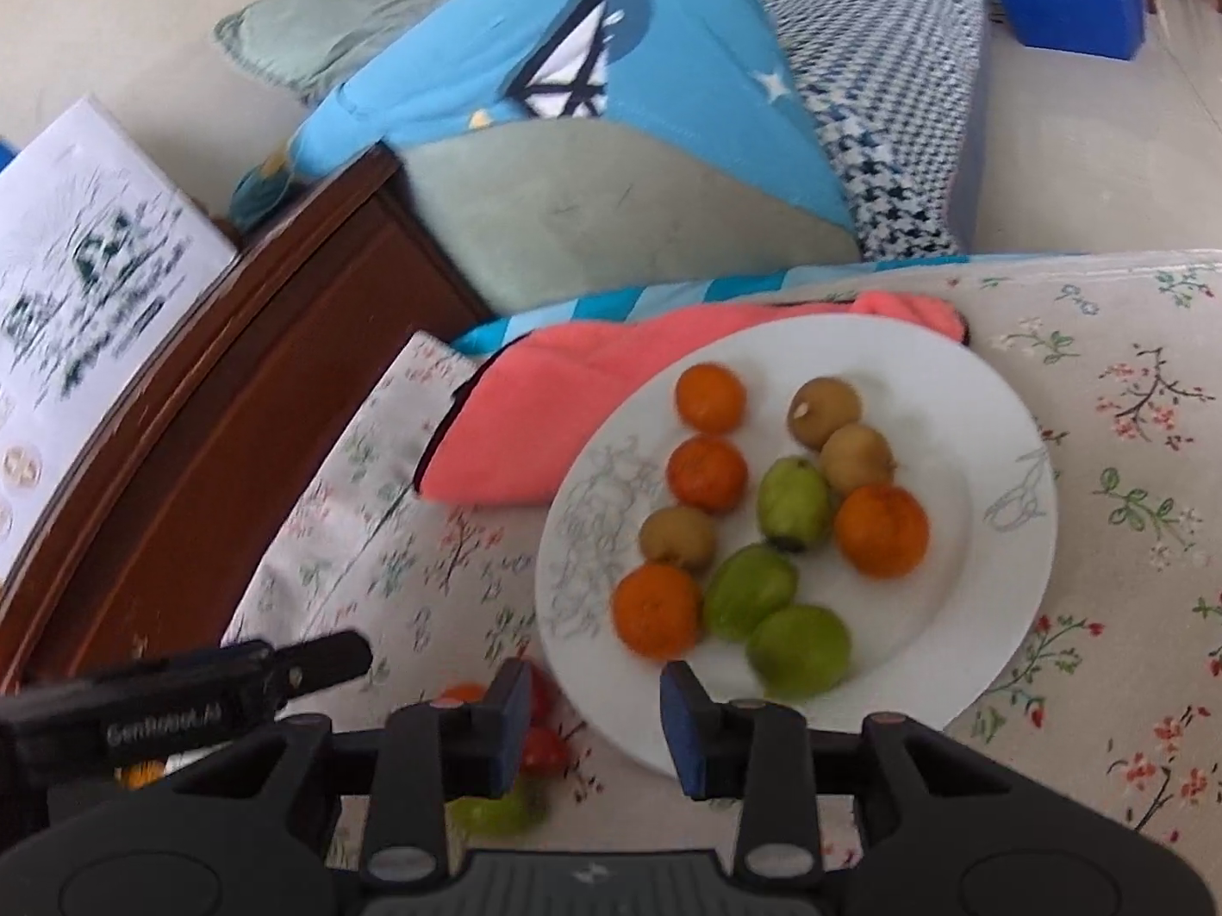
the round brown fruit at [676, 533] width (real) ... 1.1 inches.
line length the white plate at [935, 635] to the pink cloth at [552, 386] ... 9.2 inches.
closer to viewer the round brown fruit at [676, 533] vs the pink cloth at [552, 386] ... The round brown fruit.
